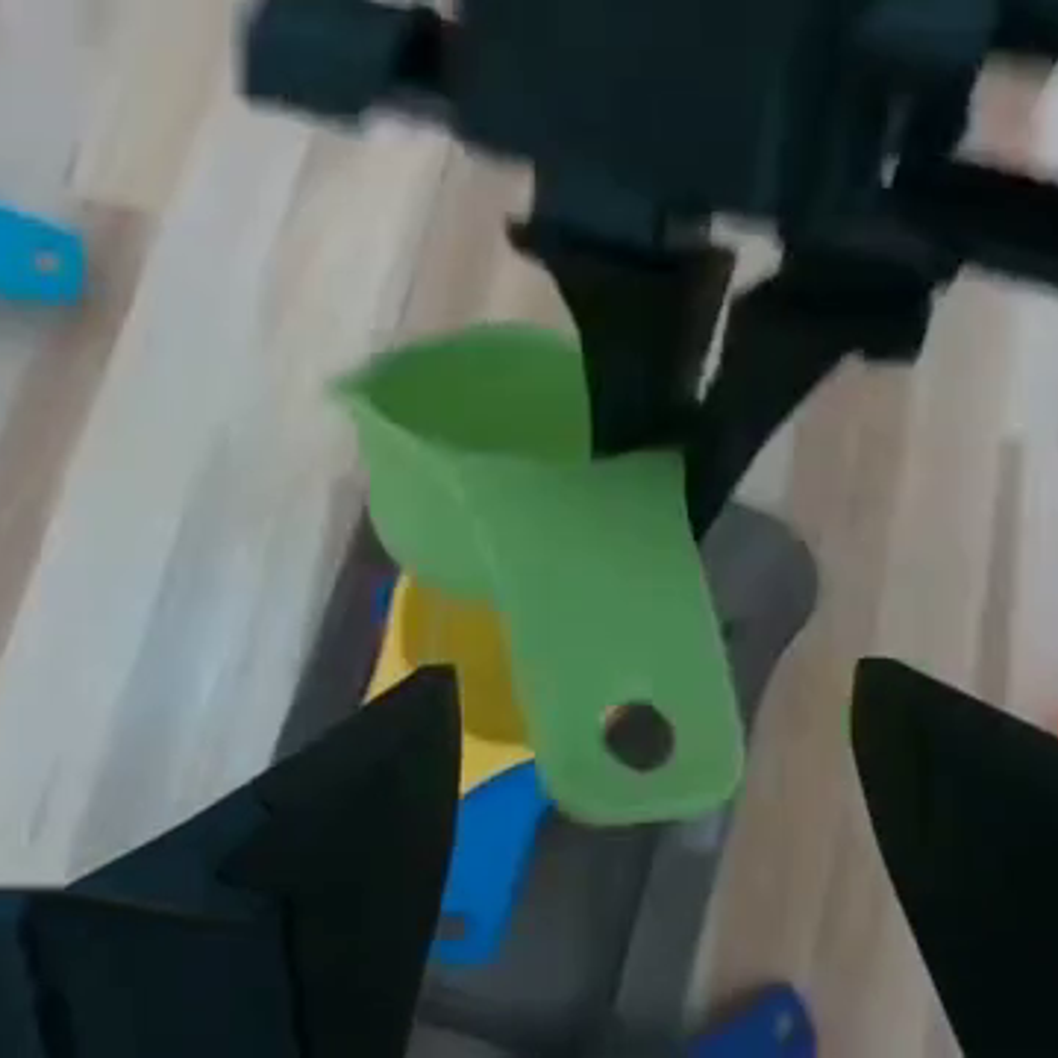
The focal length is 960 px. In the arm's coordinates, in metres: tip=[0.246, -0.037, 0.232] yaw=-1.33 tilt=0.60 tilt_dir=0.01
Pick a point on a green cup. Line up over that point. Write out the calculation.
Green cup: pixel (536, 601)
Where the gripper would land: (613, 716)
Error right in the picture ≈ -0.010 m
Error up in the picture ≈ 0.017 m
Picture right, in the arm's axes = (cos(yaw), sin(yaw)) = (cos(-1.33), sin(-1.33)) = (0.238, -0.971)
Picture up, in the arm's axes = (-sin(yaw), cos(yaw)) = (0.971, 0.238)
Move = error right × picture right + error up × picture up = -0.010 × (0.238, -0.971) + 0.017 × (0.971, 0.238) = (0.014, 0.014) m
Goal = tip + move = (0.246, -0.037) + (0.014, 0.014) = (0.260, -0.023) m
Length of the move = √(0.014² + 0.014²) = 0.01980 m
Lined up to begin with (within 0.02 m)? 0.01980 < 0.02, so yes
